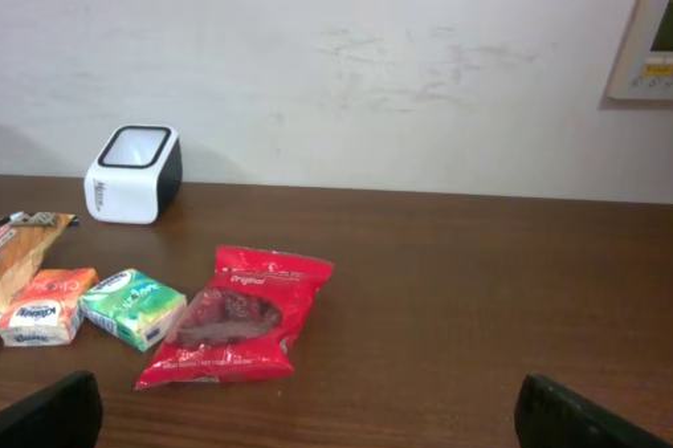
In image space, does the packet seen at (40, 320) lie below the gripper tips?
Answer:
No.
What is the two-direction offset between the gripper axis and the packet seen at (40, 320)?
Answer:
Left by 8.2 inches and down by 5.0 inches.
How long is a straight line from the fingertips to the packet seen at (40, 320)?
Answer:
Roughly 12.5 inches.
